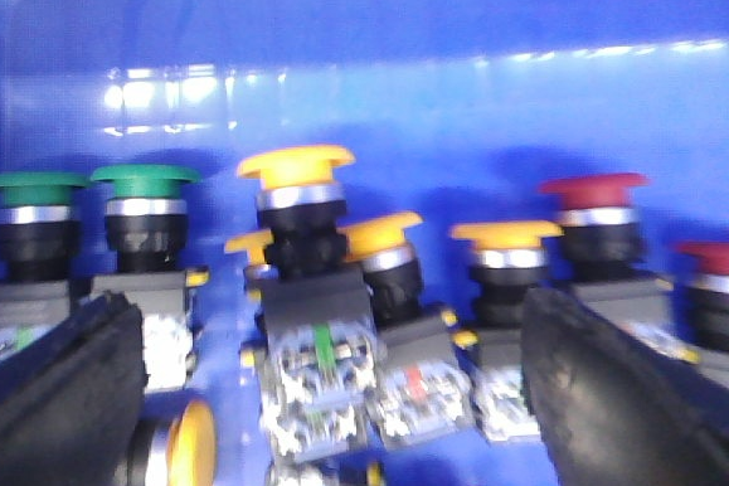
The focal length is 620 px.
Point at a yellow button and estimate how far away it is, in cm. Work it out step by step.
Pixel: (372, 237)
Edge pixels: (379, 218), (387, 249)
Span in the image = √((387 - 379)² + (249 - 218)²) = 32 px
Actual span ≈ 1.1 cm
Distance from the camera = focal length × actual span / span in the image = 620 × 1.1 / 32 = 21.3 cm
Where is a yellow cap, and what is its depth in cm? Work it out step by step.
Pixel: (305, 165)
Edge pixels: (237, 174), (354, 159)
Span in the image = √((354 - 237)² + (174 - 159)²) = 118 px
Actual span ≈ 3.8 cm
Distance from the camera = focal length × actual span / span in the image = 620 × 3.8 / 118 = 20.0 cm
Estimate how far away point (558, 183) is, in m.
0.227
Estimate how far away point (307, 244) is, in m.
0.191
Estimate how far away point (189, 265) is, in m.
0.242
